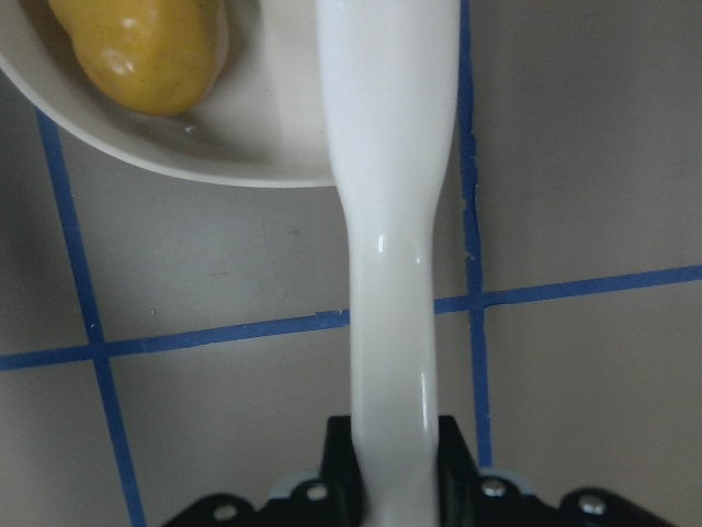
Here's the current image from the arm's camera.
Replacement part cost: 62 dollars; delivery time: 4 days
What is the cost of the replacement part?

62 dollars

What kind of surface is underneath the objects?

A grey surface with blue lines

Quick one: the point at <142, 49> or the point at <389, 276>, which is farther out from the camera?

The point at <142, 49>

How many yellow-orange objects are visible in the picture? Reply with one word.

One

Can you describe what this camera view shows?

A long, glossy white object runs down the middle of the view, with black parts on both sides of its lower end. At the upper left, a shiny yellow-orange rounded object sits in a pale dish. Below them is a grey surface marked with crossing blue lines.

